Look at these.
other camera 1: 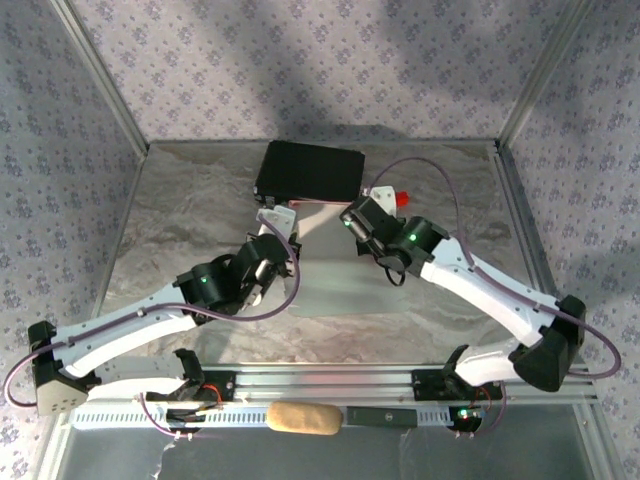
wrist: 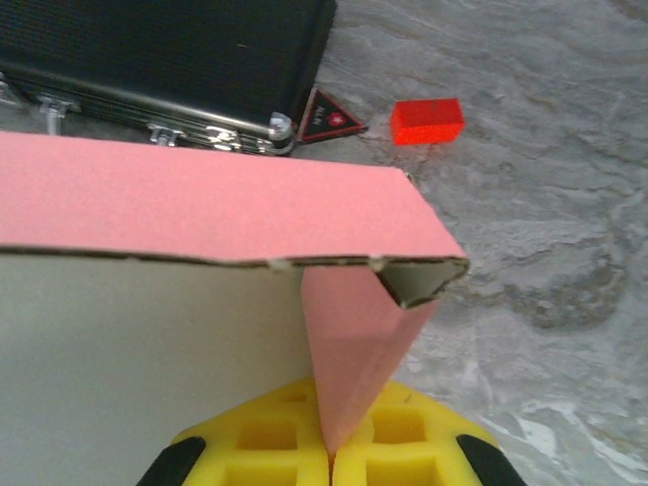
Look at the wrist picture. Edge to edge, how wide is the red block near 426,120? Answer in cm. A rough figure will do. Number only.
4
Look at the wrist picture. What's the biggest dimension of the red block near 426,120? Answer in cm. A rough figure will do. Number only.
7
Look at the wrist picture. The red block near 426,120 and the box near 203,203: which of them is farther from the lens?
red block
